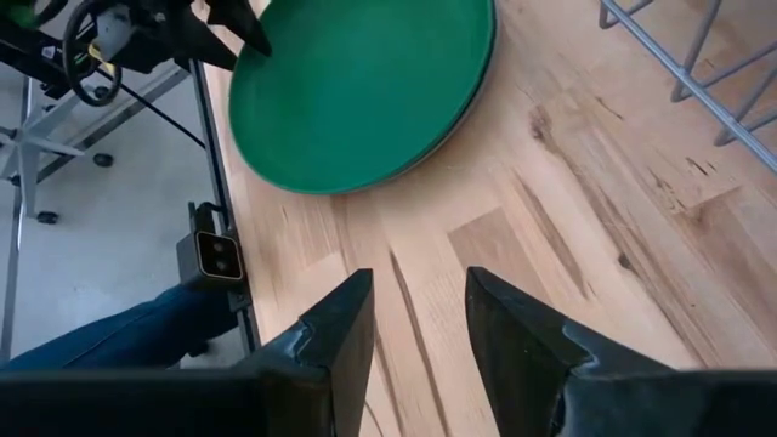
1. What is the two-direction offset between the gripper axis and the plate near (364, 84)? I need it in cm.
Go 3.4 centimetres left and 4.3 centimetres up.
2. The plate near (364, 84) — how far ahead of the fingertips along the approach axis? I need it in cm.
It's 27.8 centimetres.
